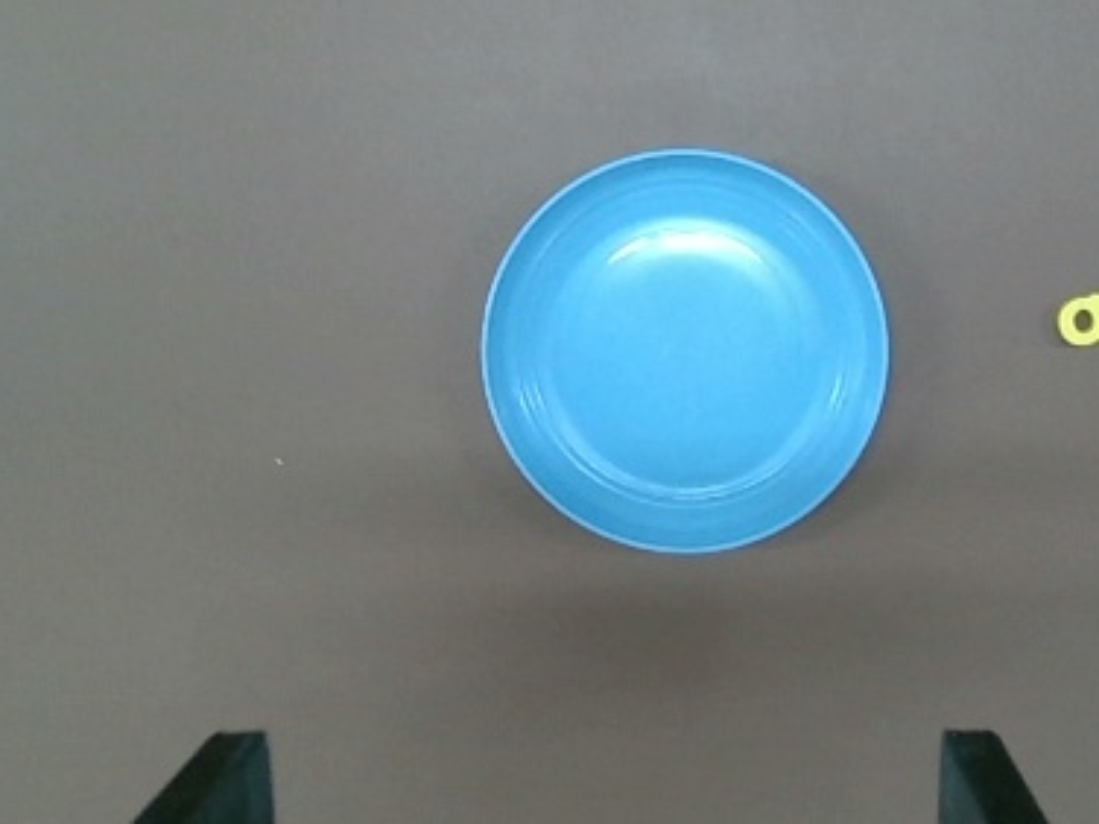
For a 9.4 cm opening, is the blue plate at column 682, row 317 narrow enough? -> nope
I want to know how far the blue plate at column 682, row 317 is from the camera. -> 568 mm
